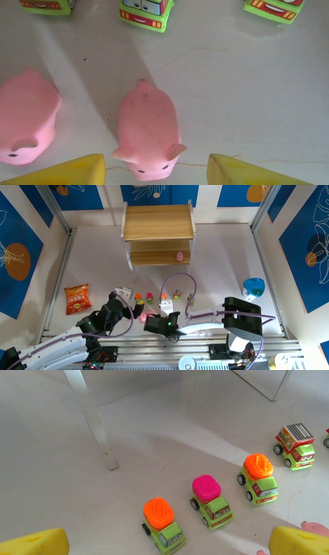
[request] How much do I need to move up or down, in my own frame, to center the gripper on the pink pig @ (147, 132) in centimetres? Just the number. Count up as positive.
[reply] +1.1
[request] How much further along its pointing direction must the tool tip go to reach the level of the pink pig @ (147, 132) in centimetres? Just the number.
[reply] 0.9
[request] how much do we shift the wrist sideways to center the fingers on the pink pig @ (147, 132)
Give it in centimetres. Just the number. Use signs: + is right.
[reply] -0.5
